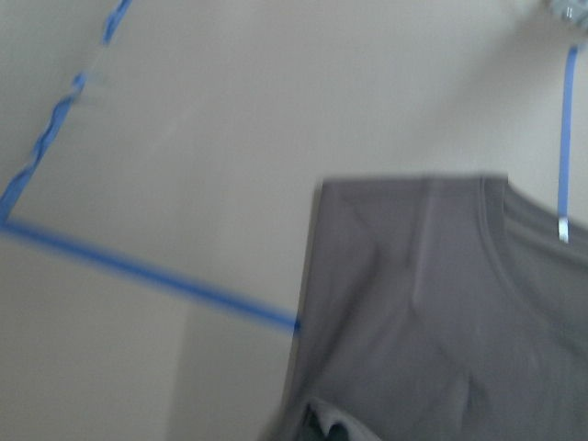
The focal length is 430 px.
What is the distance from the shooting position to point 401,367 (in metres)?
0.294

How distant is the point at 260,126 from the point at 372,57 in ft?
0.415

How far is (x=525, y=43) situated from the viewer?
1.390ft

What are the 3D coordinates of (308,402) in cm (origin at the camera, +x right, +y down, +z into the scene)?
(0.9, 11.4, 27.0)

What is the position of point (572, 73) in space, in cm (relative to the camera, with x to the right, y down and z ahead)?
(28.0, -15.0, 42.8)

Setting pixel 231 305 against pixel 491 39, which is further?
pixel 491 39

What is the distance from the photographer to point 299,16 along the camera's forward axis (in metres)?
0.367

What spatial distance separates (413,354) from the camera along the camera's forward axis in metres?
0.299

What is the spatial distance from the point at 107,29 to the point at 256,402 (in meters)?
0.287

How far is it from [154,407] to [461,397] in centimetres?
20.5

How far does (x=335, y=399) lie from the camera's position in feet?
0.907

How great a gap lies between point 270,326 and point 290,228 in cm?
7.0

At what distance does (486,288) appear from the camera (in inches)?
12.98

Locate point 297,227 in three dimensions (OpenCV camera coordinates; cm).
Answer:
(0.2, 0.3, 30.8)

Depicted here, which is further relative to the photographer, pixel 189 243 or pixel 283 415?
pixel 189 243

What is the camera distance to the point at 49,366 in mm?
246

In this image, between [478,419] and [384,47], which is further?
[384,47]

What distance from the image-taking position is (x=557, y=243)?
0.359 m

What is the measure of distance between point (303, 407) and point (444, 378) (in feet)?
0.340

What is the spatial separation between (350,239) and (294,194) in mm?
53

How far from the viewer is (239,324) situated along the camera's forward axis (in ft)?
0.911

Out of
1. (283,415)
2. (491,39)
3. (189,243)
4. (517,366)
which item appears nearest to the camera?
(283,415)

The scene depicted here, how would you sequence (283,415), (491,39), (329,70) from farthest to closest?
(491,39) > (329,70) > (283,415)
